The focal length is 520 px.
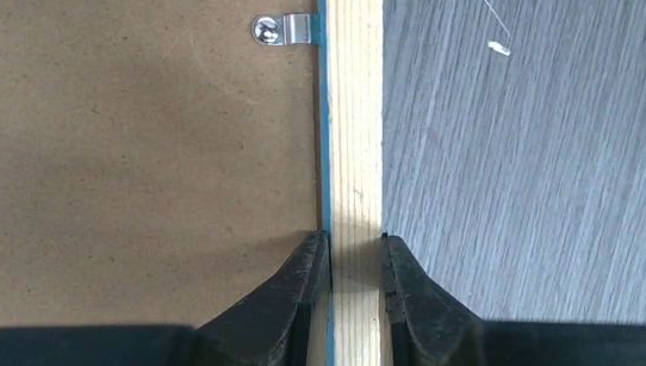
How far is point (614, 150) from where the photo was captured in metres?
0.18

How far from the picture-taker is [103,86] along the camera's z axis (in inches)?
5.15

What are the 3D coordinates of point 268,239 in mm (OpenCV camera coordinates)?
(-15, 16, 148)

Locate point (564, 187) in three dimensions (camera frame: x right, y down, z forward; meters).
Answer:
(0.085, 0.002, 0.175)

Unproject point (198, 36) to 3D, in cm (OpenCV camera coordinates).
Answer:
(-3.1, -3.7, 13.3)

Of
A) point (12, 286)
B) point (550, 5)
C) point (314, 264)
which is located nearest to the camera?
point (314, 264)

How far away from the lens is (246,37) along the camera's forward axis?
0.445ft

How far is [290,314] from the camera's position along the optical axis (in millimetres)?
87

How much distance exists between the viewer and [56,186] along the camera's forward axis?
0.13 meters

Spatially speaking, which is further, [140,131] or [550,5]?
[550,5]

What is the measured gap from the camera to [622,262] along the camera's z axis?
0.19 meters

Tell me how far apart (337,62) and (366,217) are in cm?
4.4

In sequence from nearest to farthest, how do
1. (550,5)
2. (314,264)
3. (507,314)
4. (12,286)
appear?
(314,264)
(12,286)
(550,5)
(507,314)

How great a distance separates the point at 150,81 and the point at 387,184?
75 mm

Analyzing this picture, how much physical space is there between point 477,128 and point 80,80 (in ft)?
0.38

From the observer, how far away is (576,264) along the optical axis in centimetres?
18.4

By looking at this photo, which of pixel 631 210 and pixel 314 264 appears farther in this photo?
pixel 631 210

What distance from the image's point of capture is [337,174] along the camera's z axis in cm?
14.5

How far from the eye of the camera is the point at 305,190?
5.81 inches

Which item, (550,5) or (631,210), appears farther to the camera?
(631,210)

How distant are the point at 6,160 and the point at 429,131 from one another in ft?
0.38

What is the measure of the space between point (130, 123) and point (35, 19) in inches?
1.23

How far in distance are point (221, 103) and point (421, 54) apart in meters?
0.06
